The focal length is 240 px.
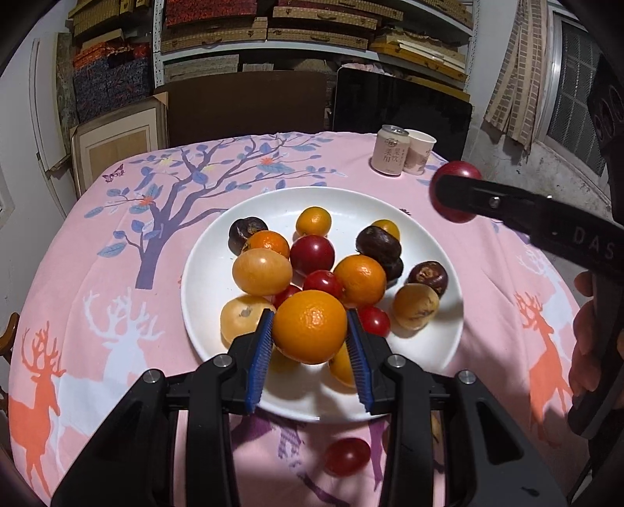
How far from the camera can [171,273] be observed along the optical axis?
0.733 ft

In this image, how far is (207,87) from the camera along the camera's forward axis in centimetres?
88.0

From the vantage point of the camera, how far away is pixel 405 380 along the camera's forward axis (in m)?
0.066

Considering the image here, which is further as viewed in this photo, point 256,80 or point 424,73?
point 424,73

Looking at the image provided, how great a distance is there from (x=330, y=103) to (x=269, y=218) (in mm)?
1139

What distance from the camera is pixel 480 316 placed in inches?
8.38

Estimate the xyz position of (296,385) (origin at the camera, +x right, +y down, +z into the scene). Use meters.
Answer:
(-0.008, 0.092, 0.155)

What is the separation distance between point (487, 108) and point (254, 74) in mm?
1432

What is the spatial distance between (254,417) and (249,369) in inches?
3.92

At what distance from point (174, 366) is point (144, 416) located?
0.136 m

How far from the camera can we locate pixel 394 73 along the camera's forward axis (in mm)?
1075

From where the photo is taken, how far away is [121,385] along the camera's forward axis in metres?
0.130

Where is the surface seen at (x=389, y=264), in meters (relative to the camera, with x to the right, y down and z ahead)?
(0.070, 0.006, 0.200)

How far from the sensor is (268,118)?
3.506ft

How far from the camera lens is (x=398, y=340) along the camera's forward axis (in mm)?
187

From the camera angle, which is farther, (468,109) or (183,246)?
(468,109)

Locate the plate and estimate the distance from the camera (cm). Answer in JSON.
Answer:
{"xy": [424, 248], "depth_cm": 24.5}

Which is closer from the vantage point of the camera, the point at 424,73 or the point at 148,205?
the point at 148,205

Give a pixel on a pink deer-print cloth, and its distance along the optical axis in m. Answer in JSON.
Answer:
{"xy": [117, 242], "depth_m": 0.245}
